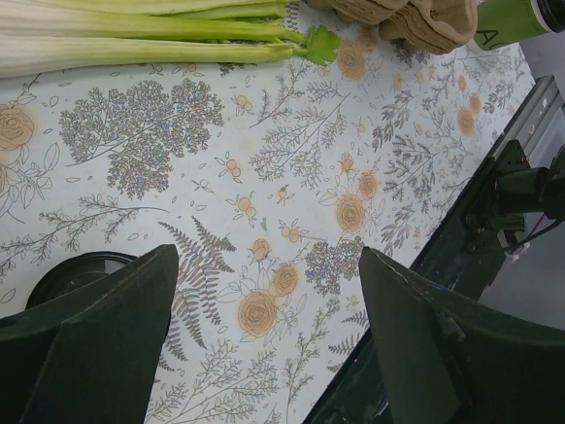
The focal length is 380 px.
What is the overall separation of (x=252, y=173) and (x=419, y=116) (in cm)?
25.9

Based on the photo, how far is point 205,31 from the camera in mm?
304

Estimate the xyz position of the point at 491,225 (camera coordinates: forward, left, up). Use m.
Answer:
(0.551, -0.300, -0.019)

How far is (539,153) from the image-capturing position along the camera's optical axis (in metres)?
0.658

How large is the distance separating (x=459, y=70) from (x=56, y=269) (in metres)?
0.551

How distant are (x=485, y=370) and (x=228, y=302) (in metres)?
0.282

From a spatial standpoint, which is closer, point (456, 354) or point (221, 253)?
point (456, 354)

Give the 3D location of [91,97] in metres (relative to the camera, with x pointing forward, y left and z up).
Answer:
(0.278, 0.142, 0.085)

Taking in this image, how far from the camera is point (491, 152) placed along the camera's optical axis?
0.577 metres

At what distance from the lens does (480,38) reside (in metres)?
0.535

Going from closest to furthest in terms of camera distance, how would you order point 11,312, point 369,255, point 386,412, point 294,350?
1. point 369,255
2. point 11,312
3. point 294,350
4. point 386,412

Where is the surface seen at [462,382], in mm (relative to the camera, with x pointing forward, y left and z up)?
(72, -34, -32)

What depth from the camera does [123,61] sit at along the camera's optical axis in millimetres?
275

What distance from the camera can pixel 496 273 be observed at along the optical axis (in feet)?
1.849

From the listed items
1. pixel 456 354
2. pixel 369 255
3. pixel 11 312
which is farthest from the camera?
pixel 11 312

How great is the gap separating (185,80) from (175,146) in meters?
0.058

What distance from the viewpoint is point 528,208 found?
1.734ft

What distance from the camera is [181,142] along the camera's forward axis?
12.34 inches

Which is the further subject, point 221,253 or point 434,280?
point 434,280

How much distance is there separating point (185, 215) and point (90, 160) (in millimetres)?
83

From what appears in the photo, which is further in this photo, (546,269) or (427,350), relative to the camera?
(546,269)

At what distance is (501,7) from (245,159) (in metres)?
0.414

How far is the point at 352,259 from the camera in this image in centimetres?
41.0
